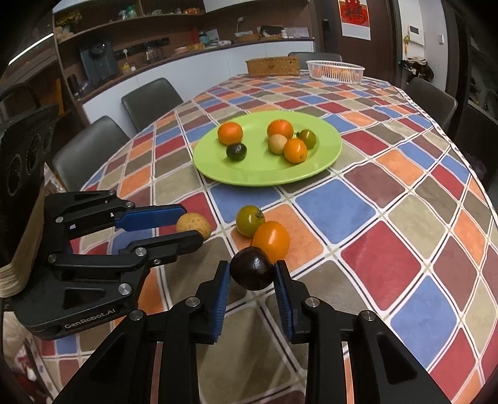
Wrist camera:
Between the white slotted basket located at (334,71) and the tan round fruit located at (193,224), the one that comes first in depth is the tan round fruit.
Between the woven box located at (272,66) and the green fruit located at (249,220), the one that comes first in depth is the green fruit.
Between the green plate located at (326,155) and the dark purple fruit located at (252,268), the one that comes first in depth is the dark purple fruit.
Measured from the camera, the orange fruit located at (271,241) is 14.3cm away.
